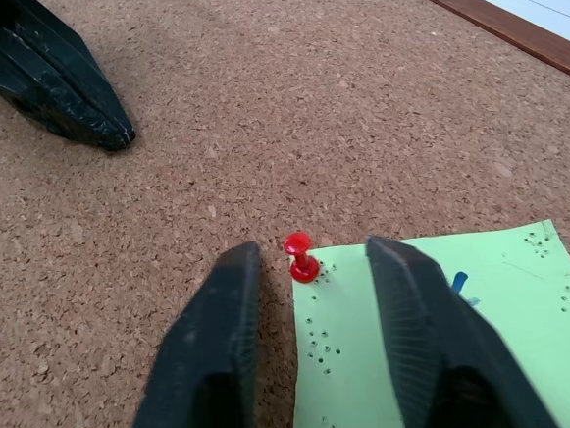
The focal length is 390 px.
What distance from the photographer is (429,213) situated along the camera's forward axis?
0.376 feet

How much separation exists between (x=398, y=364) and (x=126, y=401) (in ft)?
0.197

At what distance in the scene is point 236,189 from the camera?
12.2 cm

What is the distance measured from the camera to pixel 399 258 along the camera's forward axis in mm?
80

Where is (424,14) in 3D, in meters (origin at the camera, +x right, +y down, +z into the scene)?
(0.067, -0.096, 0.185)

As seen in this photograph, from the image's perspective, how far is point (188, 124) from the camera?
0.465 ft

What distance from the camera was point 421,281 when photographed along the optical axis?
73mm

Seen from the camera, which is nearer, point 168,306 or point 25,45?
point 168,306

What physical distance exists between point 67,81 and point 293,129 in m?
0.077

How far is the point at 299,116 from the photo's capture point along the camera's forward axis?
0.142 meters

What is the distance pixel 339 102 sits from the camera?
0.146m

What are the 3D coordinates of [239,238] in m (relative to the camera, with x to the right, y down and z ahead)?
(-0.013, 0.007, 0.111)

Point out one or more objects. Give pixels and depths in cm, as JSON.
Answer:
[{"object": "red pushpin", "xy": [302, 258], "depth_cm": 9.6}]

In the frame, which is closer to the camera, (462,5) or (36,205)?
(36,205)

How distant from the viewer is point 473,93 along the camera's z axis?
0.484 ft

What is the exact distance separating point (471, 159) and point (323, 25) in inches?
3.95

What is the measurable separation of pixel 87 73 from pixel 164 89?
0.108 feet

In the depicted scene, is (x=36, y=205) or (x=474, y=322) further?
(x=36, y=205)
